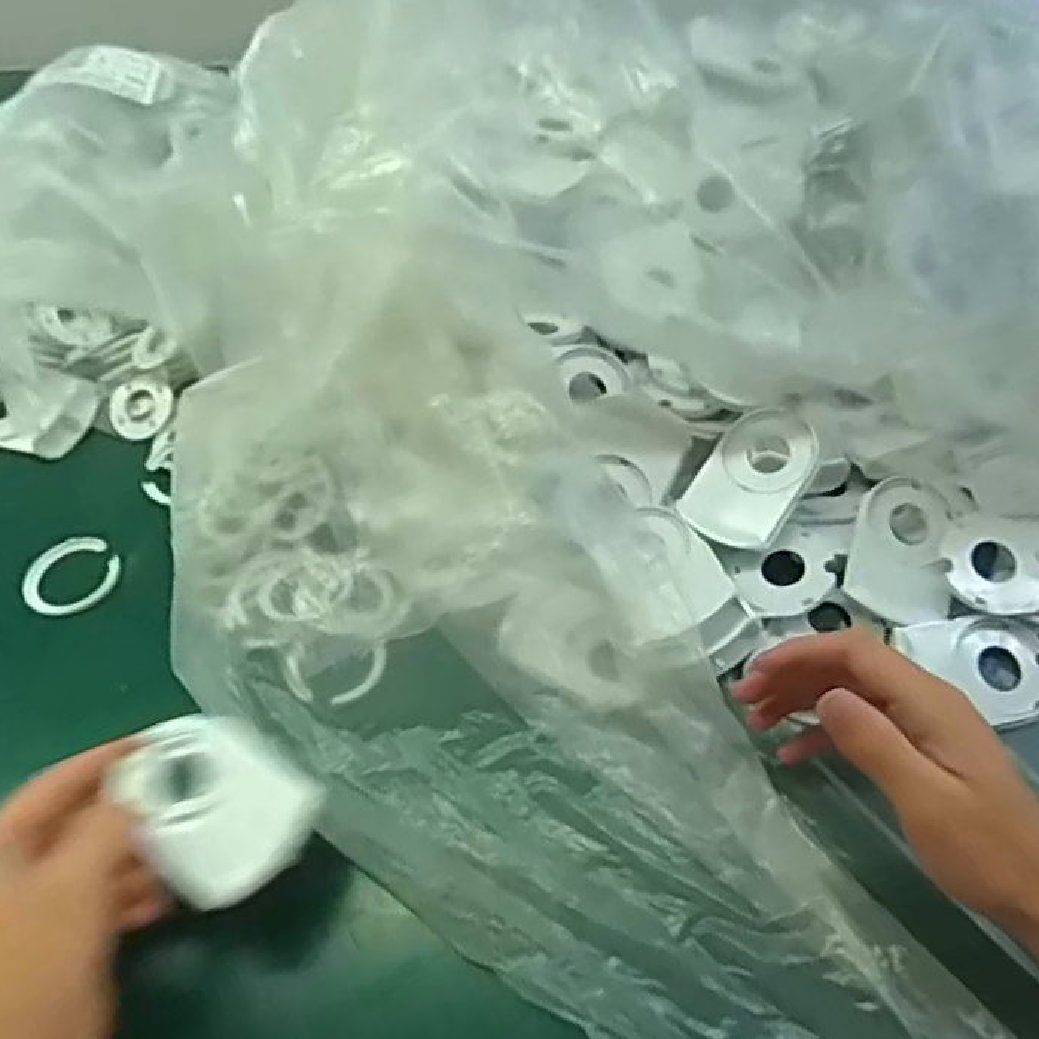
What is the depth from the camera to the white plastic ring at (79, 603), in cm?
52.2
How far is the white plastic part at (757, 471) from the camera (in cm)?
49.3
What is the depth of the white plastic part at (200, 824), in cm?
38.9
